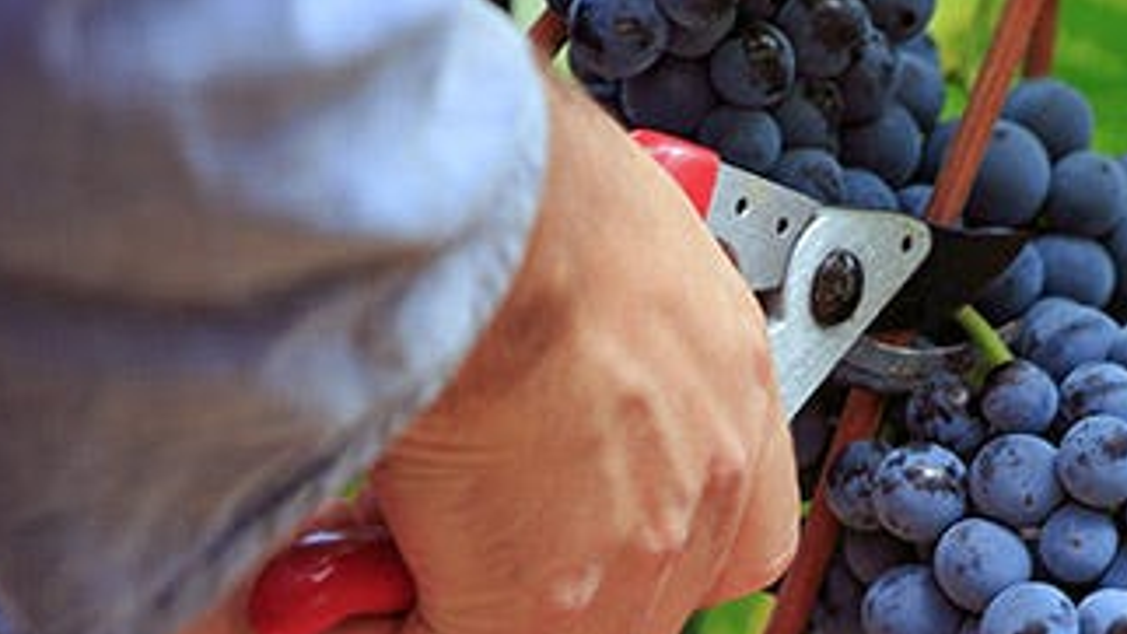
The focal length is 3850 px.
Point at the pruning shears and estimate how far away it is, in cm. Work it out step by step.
Pixel: (810, 341)
Edges: (250, 614), (1020, 236)
Apparent size = sqrt((1020 - 250)**2 + (614 - 236)**2) = 858 px
Physical size ~ 18.0 cm
Distance from the camera = focal length * physical size / apparent size = 3850 * 18.0 / 858 = 80.8 cm
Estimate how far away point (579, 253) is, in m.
0.694
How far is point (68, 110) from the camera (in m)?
0.604
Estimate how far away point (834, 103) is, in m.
0.850
